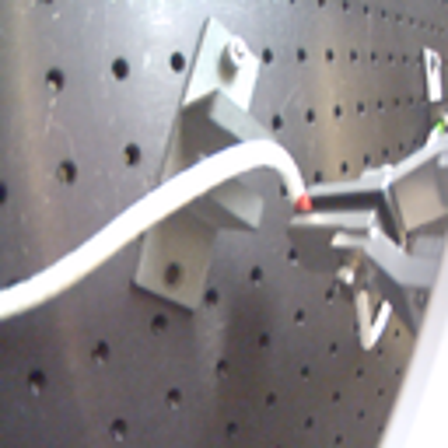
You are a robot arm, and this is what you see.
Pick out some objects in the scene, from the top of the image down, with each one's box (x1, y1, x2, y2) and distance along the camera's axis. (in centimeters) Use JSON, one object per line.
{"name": "gray mounting bracket", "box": [133, 18, 273, 308], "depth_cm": 13.9}
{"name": "metal screw", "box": [224, 38, 248, 70], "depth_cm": 15.0}

